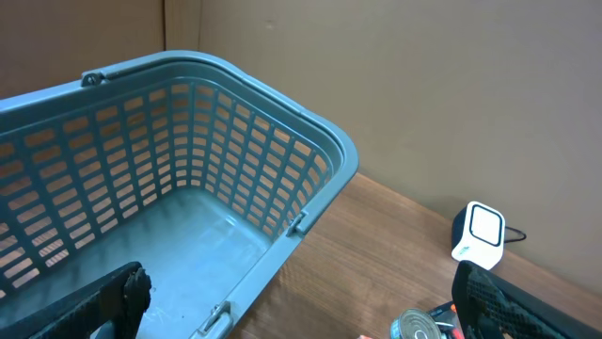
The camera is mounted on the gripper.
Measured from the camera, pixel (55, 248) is 15.7 inches away.
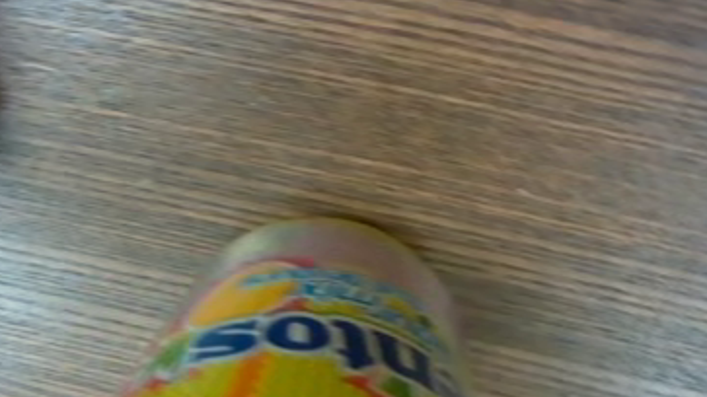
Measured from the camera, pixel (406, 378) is 3.2 inches away.
